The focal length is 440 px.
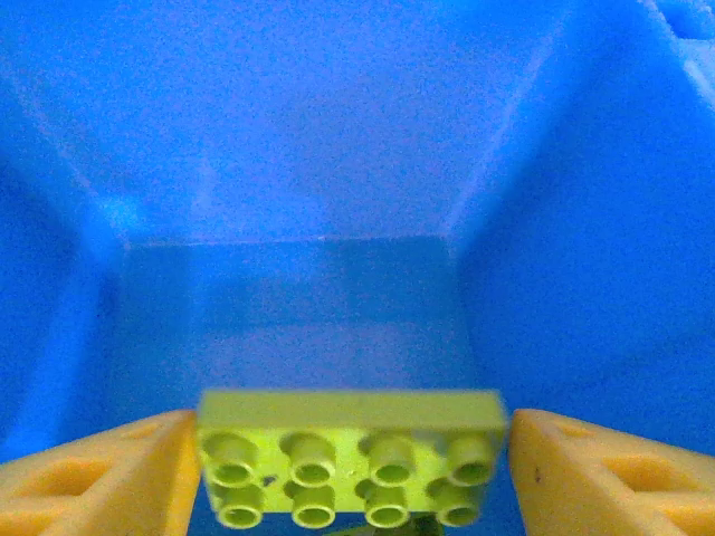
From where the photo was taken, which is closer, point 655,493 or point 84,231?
point 655,493

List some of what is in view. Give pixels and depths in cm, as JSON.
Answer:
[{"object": "lime green brick", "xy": [352, 463], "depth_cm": 8.6}]

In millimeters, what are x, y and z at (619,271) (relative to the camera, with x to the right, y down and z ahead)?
(54, 0, 88)

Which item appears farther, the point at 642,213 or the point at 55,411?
the point at 55,411

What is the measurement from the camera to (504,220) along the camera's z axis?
0.13 meters

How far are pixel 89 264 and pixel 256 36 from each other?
0.301 feet

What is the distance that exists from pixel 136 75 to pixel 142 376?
0.09 metres

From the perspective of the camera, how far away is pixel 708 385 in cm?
7.0

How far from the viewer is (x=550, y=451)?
7.6cm

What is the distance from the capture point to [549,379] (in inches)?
4.47

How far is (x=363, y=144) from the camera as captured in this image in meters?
0.13

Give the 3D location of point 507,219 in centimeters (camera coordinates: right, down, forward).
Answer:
(4.7, -1.5, 13.1)

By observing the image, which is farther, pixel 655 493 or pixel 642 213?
pixel 642 213

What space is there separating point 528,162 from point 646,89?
0.129 feet

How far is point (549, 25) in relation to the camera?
10.3cm

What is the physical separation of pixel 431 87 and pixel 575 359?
7.7cm

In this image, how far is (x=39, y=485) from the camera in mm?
66

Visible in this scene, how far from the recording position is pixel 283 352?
15.2 centimetres
